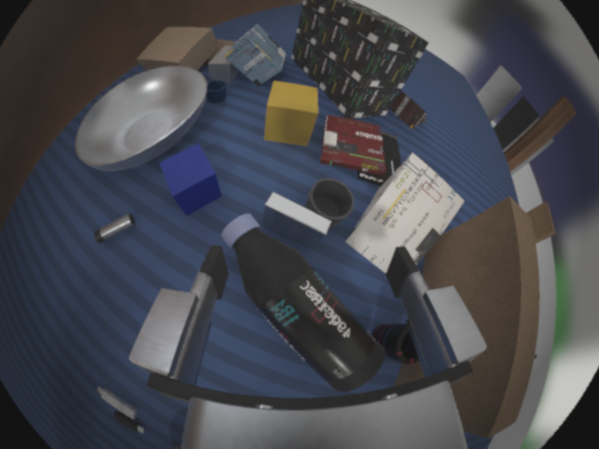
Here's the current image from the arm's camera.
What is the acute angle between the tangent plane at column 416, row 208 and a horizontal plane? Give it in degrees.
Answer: About 40 degrees.
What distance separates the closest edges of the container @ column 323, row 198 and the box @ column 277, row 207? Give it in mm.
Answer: About 6mm.
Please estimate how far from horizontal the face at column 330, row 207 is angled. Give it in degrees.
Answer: About 1 degree.
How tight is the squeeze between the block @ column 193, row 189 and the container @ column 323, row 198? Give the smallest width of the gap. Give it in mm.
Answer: About 83mm.
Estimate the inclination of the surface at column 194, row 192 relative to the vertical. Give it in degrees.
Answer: About 0 degrees.
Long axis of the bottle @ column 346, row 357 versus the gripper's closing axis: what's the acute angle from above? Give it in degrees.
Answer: About 49 degrees.
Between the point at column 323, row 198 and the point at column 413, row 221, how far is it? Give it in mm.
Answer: About 97mm.
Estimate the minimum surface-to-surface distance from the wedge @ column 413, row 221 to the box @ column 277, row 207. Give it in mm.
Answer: About 29mm.
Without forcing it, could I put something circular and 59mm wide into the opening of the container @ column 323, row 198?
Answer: No.
